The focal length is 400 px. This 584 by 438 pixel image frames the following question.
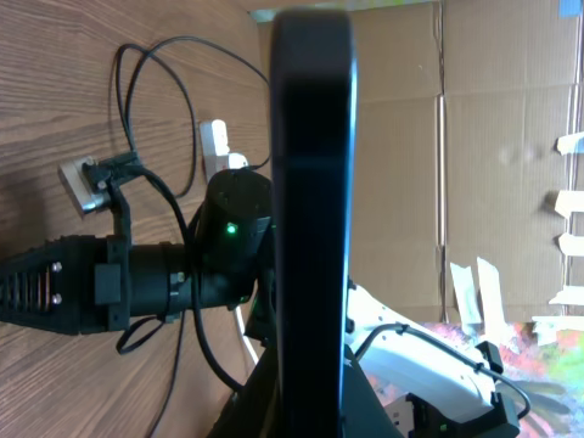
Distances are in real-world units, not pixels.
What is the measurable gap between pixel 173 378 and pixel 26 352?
243mm

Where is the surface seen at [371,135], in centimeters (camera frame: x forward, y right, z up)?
(99.3, 20.3, 21.1)

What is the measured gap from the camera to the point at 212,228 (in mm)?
294

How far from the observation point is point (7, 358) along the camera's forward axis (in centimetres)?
31.6

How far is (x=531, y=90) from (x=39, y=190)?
39.08 inches

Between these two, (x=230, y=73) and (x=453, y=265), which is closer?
(x=230, y=73)

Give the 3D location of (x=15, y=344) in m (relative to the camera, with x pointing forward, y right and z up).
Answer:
(0.322, -0.217, -0.099)

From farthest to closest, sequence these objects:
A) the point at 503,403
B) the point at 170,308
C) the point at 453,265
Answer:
1. the point at 453,265
2. the point at 503,403
3. the point at 170,308

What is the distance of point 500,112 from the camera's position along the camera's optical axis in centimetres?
91.8

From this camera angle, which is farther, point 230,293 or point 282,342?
point 230,293

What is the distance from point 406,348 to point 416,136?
0.721 m

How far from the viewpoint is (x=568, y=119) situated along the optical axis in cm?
89.0

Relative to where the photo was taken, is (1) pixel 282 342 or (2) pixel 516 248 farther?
(2) pixel 516 248

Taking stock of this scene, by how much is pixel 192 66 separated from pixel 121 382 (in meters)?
0.469

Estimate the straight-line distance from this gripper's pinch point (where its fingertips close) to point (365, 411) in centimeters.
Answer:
3.6

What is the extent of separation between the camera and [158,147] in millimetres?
536

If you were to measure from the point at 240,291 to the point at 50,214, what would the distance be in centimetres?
18.4

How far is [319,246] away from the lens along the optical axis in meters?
0.053

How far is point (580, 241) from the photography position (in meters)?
0.937

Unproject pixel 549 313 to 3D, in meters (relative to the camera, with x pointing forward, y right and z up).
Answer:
(0.989, 0.674, -0.247)

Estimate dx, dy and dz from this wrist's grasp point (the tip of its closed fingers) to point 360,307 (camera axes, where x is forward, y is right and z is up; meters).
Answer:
(0.264, 0.058, -0.047)

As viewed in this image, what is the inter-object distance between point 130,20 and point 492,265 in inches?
37.26

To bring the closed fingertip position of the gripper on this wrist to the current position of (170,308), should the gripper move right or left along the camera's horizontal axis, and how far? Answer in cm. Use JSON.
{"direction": "left", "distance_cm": 9.9}

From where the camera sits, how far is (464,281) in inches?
40.02

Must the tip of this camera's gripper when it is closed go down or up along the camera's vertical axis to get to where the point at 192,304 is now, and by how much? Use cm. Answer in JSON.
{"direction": "down", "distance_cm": 3.5}

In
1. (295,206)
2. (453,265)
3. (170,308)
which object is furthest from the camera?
(453,265)

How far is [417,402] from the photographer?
17.45 inches
